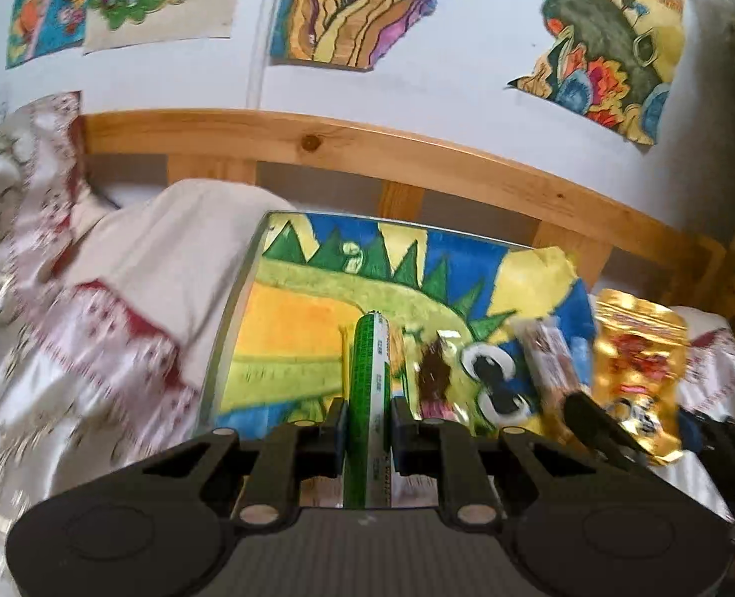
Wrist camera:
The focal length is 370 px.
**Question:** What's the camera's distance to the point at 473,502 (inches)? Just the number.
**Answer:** 2.3

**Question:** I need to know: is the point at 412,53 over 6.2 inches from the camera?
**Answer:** yes

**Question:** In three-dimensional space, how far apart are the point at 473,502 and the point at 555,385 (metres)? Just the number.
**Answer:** 0.271

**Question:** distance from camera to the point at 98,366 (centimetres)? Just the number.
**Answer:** 21.8

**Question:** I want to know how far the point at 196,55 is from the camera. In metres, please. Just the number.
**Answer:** 0.358

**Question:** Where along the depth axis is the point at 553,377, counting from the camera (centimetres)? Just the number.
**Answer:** 29.1

